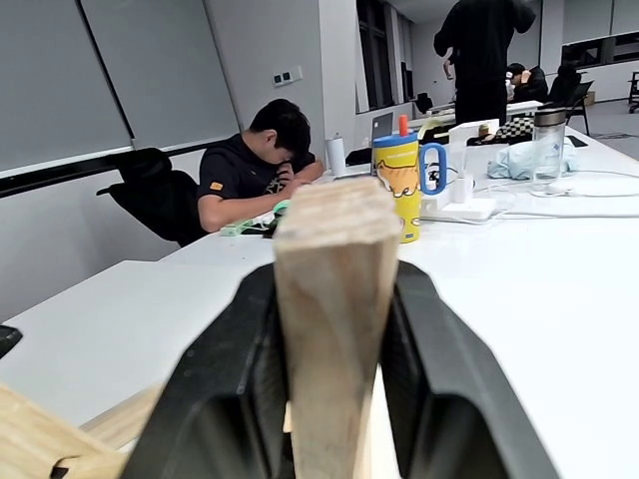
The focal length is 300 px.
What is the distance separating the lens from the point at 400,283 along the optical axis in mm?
71

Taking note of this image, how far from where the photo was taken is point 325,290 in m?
0.063

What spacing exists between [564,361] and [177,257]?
2.394 feet

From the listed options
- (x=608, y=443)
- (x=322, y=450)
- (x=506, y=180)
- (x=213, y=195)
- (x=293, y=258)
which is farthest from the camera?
(x=213, y=195)

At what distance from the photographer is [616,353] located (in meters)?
0.273

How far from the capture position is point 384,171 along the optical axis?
0.527 m

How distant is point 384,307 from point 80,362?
523 millimetres

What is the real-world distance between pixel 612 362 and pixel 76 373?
60.5 cm

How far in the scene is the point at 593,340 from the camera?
0.290m

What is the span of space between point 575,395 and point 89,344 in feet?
1.967

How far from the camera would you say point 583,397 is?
245 mm

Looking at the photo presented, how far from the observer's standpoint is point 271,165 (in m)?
1.127

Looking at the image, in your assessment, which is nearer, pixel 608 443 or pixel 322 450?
pixel 322 450

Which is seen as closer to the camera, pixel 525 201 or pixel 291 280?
pixel 291 280

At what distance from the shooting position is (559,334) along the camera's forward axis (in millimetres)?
306

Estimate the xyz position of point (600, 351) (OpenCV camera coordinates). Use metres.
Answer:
(0.255, 0.091, 0.279)

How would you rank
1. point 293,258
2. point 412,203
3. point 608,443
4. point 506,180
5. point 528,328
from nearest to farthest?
point 293,258 → point 608,443 → point 528,328 → point 412,203 → point 506,180

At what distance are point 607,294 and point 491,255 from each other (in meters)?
0.147

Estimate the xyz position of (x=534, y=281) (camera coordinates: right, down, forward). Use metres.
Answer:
(0.267, 0.035, 0.388)

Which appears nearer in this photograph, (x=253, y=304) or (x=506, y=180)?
(x=253, y=304)

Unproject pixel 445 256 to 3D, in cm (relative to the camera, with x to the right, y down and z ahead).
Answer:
(19.4, 0.4, 48.9)

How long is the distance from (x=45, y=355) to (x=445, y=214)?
726mm

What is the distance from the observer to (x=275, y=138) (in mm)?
1056
